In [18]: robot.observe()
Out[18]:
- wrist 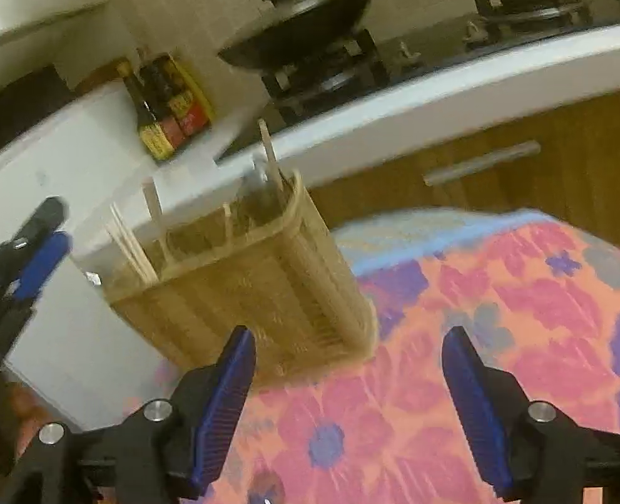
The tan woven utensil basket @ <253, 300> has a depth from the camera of 26.3 centimeters.
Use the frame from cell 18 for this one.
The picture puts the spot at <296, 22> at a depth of 51.3 centimeters.
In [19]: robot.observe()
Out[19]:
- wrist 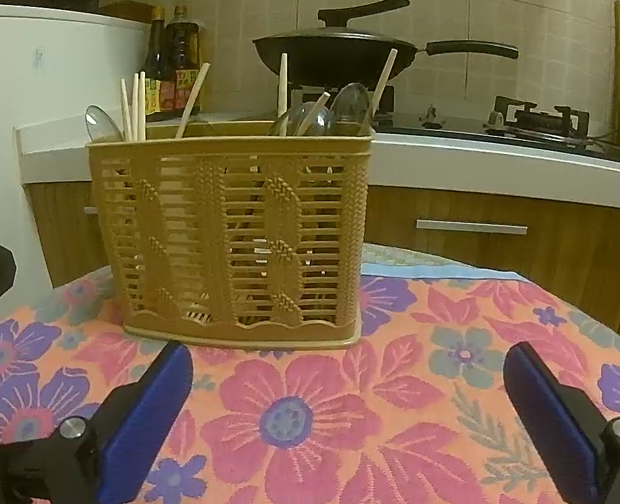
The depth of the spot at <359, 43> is 54.8 centimeters.
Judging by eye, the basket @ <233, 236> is 23.2 centimeters from the camera.
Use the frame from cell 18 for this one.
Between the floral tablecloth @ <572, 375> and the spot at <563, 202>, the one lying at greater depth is the spot at <563, 202>.
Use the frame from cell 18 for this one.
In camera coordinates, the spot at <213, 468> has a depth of 7.7 centimeters.
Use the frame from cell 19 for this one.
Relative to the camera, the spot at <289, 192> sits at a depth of 21.7 centimeters.
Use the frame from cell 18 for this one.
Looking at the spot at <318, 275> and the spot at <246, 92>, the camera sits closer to the spot at <318, 275>.
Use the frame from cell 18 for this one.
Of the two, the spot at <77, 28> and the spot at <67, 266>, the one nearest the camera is the spot at <67, 266>.
